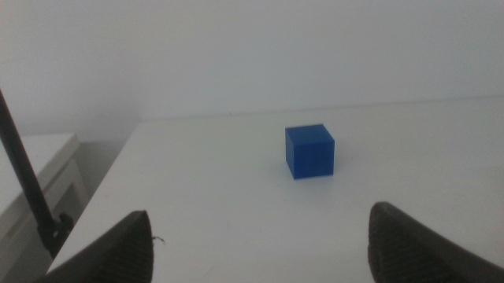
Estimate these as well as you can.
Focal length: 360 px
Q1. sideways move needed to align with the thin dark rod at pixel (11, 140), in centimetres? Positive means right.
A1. -28.1

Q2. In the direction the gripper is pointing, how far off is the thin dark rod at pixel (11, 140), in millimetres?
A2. 289

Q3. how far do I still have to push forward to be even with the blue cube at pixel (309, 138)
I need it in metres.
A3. 0.302

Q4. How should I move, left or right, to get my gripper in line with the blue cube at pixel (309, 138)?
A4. right

